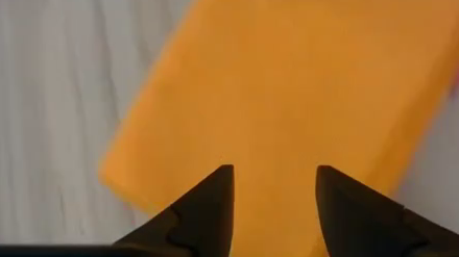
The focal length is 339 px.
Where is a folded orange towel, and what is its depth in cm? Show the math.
Pixel: (311, 71)
Edges: (193, 7), (420, 136)
Size in pixels = √((420 − 193)² + (136 − 7)²) = 261 px
True size ≈ 14.9 cm
Depth = focal length × true size ÷ size in pixels = 339 × 14.9 ÷ 261 = 19.4 cm
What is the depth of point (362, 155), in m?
0.167
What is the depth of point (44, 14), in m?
0.265
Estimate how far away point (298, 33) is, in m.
0.186
